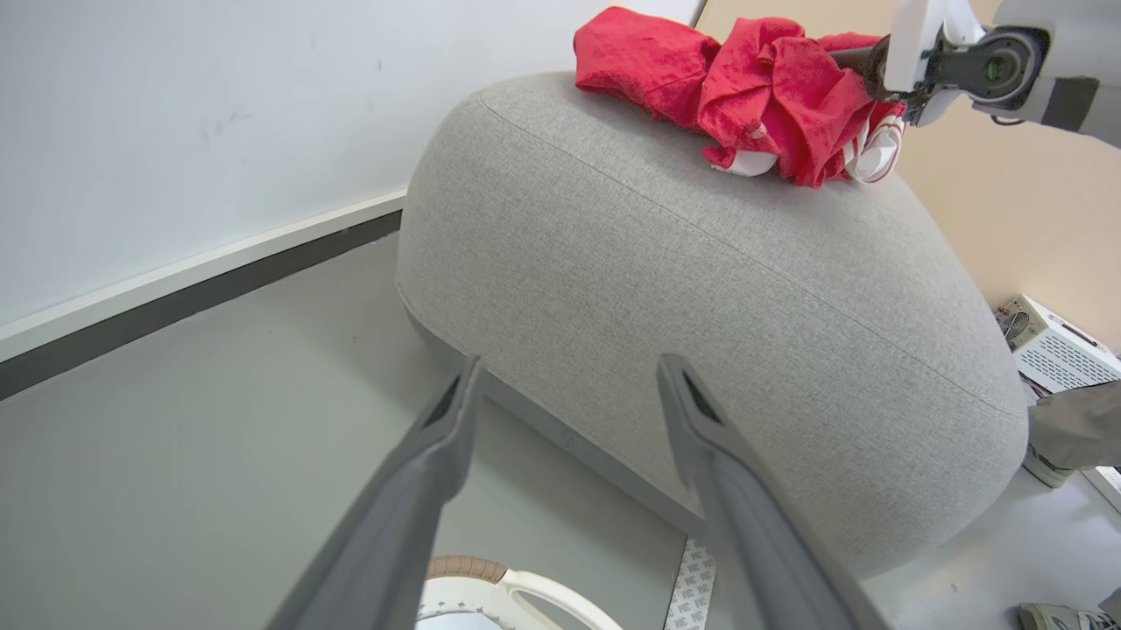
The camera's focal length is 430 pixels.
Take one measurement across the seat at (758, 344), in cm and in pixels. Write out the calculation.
Actual size ≈ 53.4 cm
Opposite edges: (398, 233), (1024, 427)
Apparent size = √((1024 − 398)² + (427 − 233)²) = 655 px
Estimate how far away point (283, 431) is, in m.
0.424
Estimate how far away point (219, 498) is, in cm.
36.3
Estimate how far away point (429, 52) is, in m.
0.563
